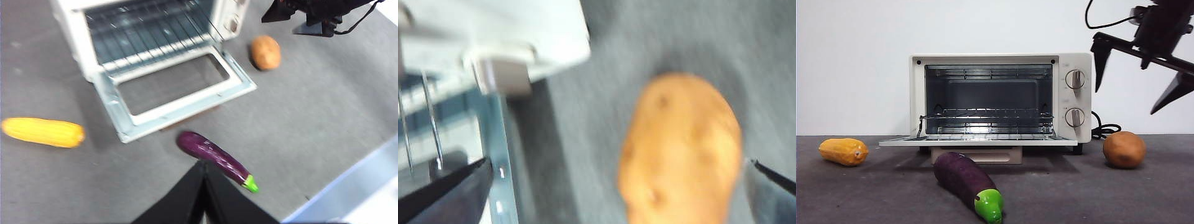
**Question:** Is the round orange-brown potato at 681,159 on the left or right of the gripper as seen in the photo?
**Answer:** Right

**Question:** If the end effector travels 3 inches straight along where it's pointed, does it stop short of the round orange-brown potato at 681,159? Yes or no?
**Answer:** No

